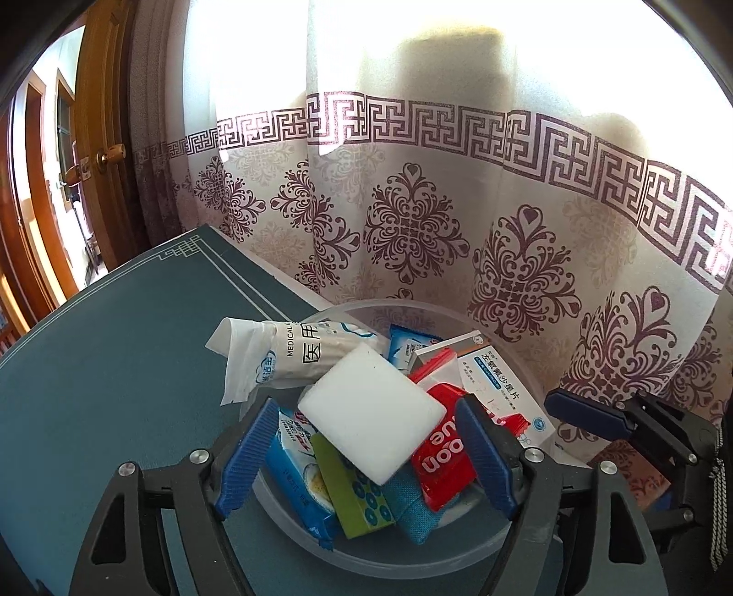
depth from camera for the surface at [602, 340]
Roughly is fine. 0.14 metres
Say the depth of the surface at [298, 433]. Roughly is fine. 0.16 metres
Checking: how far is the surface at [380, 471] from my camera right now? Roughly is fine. 0.10 metres
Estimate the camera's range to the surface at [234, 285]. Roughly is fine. 0.32 metres
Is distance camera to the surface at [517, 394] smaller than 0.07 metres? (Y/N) N
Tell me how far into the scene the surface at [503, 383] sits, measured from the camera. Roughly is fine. 0.18 metres
